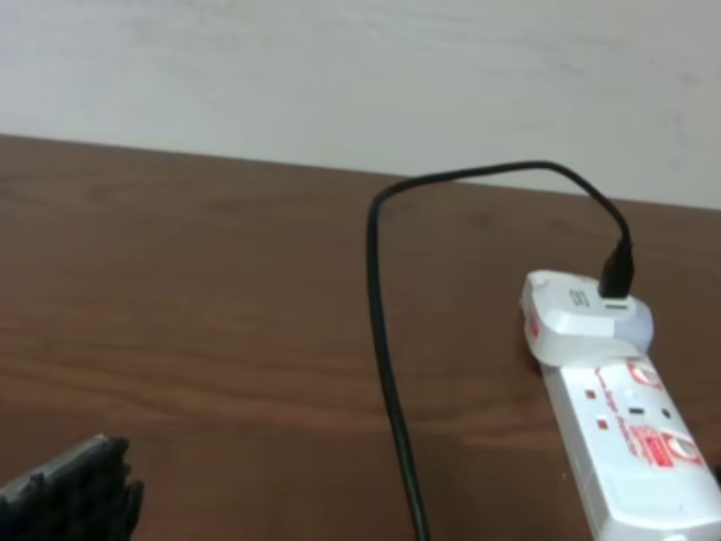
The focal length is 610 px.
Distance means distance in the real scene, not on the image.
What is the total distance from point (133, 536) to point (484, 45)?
478mm

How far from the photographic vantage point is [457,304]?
42.3 centimetres

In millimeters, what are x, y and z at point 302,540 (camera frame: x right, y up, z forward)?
(-24, -116, 264)

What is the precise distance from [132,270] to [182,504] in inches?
8.00

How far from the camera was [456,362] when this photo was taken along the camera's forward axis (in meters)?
0.369

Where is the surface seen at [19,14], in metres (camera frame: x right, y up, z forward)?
(-0.301, 0.228, 0.563)

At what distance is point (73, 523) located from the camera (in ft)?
0.298

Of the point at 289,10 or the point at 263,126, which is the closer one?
the point at 289,10

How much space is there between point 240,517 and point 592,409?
18.1 centimetres

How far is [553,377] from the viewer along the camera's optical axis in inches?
13.45

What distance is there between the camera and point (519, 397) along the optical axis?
0.346 meters

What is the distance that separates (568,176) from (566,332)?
0.303 metres

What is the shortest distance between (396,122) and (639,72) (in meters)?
0.237

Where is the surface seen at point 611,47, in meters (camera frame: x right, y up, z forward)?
(0.234, 0.207, 0.544)

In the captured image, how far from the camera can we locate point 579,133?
58.9 cm

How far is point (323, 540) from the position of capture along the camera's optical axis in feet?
0.868

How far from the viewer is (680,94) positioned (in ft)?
1.841

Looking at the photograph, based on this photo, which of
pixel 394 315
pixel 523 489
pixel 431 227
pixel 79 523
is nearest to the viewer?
pixel 79 523

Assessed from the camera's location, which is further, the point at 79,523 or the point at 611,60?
the point at 611,60

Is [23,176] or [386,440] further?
[23,176]

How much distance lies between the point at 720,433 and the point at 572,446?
0.099 metres

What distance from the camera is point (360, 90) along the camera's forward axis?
0.581 m

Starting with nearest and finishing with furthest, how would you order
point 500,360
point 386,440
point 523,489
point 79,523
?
point 79,523, point 523,489, point 386,440, point 500,360
